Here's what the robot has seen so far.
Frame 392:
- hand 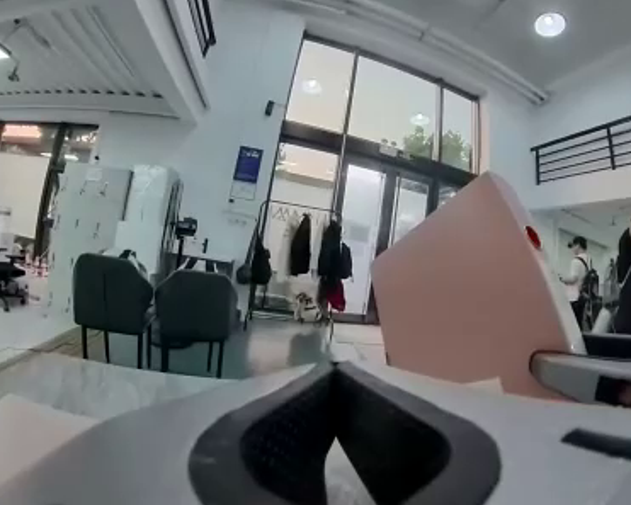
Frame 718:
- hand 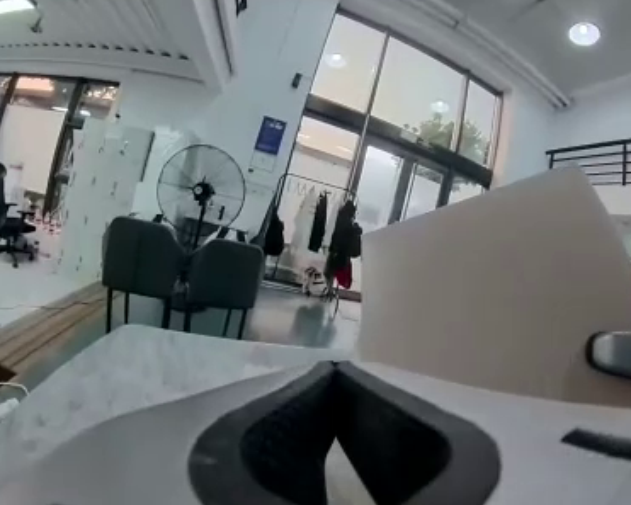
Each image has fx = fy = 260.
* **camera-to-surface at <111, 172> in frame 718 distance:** 2.33m.
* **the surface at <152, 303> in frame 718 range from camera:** 2.24m.
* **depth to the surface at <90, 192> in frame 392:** 2.31m.
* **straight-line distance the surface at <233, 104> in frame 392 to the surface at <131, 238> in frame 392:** 2.08m.
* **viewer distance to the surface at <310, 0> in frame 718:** 2.75m.
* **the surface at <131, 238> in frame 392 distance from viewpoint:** 2.49m.
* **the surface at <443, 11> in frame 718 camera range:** 2.75m.
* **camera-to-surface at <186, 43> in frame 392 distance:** 1.74m.
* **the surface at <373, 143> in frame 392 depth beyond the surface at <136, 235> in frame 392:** 1.10m.
